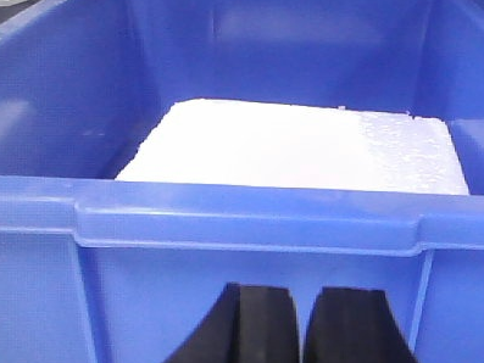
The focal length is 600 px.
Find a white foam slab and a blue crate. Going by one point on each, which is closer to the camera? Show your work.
White foam slab: at (300, 144), depth: about 49.2 cm
Blue crate: at (277, 224), depth: about 20.8 cm
Depths: 20.8 < 49.2
Closer to the camera: blue crate
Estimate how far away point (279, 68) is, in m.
0.661
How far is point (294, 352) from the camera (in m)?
0.097
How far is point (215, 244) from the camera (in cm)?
21.3
